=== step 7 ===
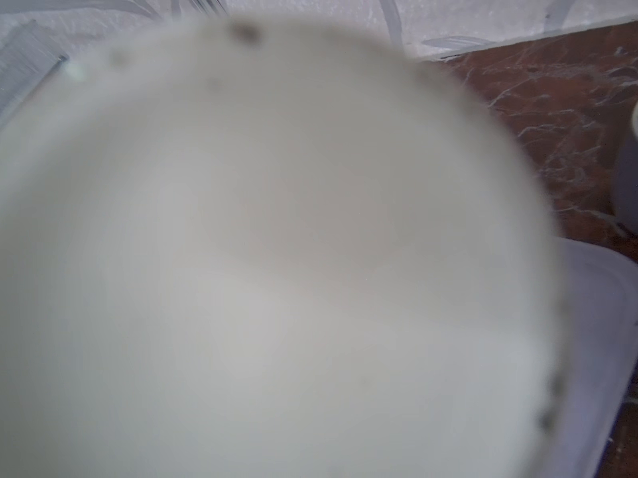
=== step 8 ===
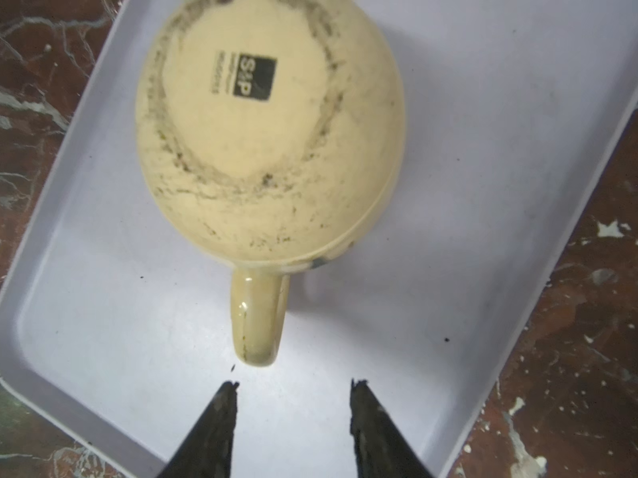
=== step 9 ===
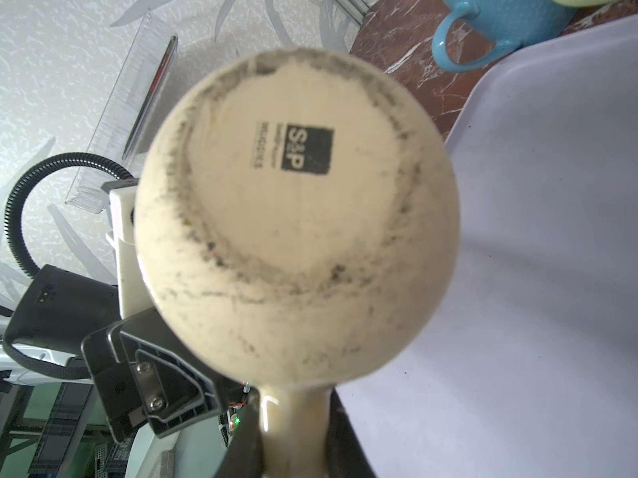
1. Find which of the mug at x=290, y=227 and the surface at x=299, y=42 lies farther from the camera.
The surface at x=299, y=42.
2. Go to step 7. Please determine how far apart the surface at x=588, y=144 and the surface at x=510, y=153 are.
5.6 cm.
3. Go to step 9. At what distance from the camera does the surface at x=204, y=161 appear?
5.2 cm.
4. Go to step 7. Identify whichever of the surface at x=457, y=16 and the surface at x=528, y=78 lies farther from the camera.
The surface at x=457, y=16.
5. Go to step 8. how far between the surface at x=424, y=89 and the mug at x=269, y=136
12.5 cm.
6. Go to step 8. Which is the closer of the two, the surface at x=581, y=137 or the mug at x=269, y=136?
The mug at x=269, y=136.
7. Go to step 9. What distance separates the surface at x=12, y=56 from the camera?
43.7 cm.
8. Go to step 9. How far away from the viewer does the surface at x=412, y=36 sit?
44.7 cm.
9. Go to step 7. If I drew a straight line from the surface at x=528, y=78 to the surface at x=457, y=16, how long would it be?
15.2 cm.
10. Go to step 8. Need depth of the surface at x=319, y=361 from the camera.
15.5 cm.
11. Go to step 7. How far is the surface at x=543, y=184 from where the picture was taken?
28.1 cm.
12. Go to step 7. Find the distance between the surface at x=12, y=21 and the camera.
40.1 cm.
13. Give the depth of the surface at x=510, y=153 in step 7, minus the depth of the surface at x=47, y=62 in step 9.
-15.5 cm.
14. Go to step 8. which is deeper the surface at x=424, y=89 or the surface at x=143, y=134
The surface at x=424, y=89.
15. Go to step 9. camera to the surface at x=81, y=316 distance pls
18.8 cm.
